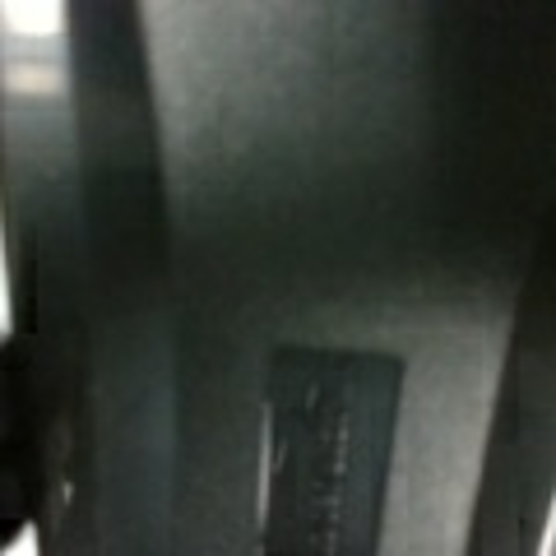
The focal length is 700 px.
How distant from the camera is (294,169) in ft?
0.145

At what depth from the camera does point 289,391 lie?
5.4 centimetres

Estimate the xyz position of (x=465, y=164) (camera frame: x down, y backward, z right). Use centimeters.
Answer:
(-0.9, -4.4, 1.0)

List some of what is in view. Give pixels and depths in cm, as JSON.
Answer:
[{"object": "small dark block", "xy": [335, 451], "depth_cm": 5.6}]

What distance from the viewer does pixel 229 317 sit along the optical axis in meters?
0.050

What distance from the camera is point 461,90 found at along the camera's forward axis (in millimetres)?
42

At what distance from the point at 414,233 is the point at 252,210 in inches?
0.43

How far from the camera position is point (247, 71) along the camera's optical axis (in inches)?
1.63

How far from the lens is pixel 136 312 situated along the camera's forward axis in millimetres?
49

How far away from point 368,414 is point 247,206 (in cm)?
2.0

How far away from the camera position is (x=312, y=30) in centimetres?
4.0

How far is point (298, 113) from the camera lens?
1.67 inches

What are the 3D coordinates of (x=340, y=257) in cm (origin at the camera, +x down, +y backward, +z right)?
(-0.3, -4.8, 0.3)
